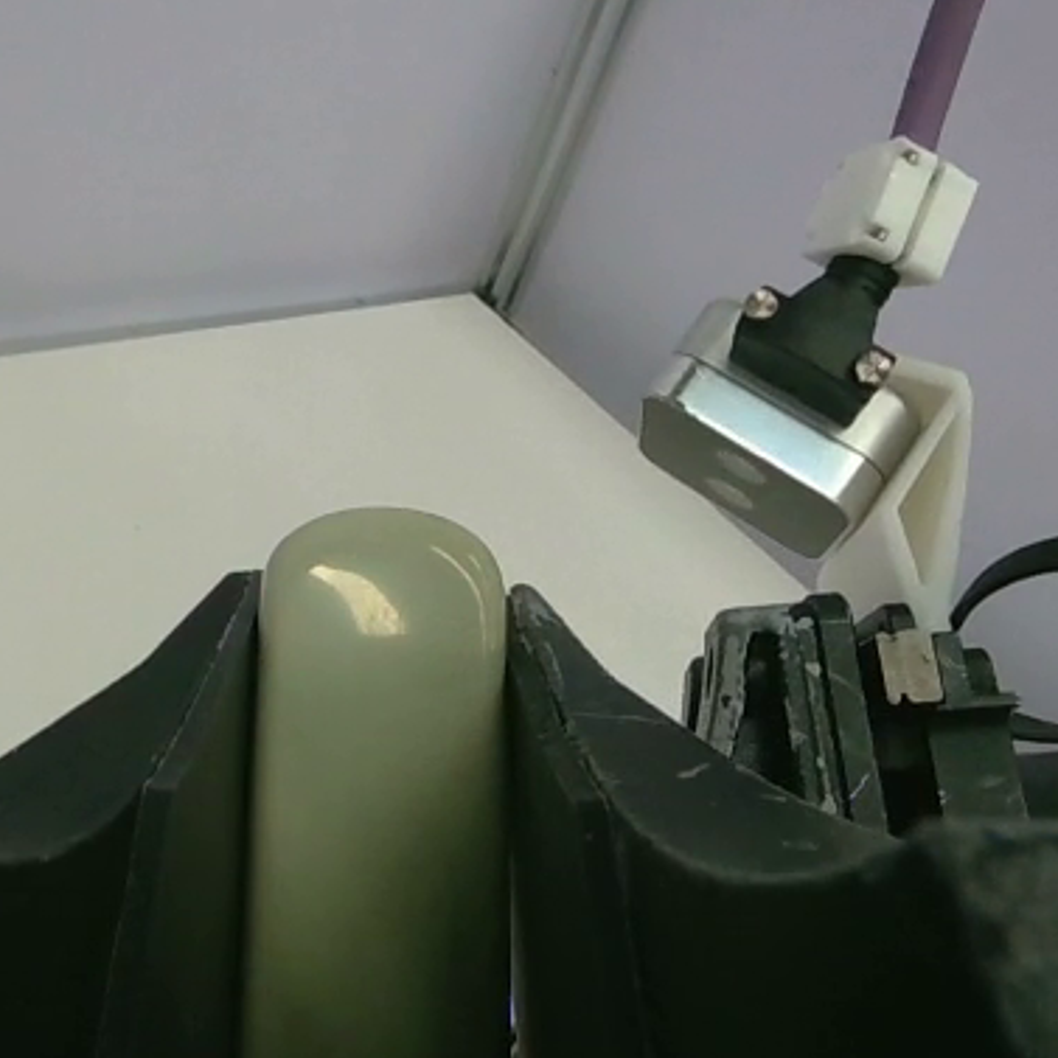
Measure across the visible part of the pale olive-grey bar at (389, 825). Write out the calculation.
True span ≈ 2.6 cm
Edges: (250, 823), (502, 828)
Span in pixels = √((502 - 250)² + (828 - 823)²) = 252 px
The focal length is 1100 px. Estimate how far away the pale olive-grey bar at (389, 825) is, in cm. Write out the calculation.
Distance from the camera = focal length · true span / span in pixels = 1100 · 2.6 / 252 = 11.3 cm
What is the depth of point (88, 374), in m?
0.639
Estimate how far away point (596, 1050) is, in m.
0.076
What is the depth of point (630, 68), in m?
0.771
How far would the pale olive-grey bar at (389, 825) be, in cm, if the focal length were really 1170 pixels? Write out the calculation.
Distance from the camera = focal length · true span / span in pixels = 1170 · 2.6 / 252 = 12.1 cm
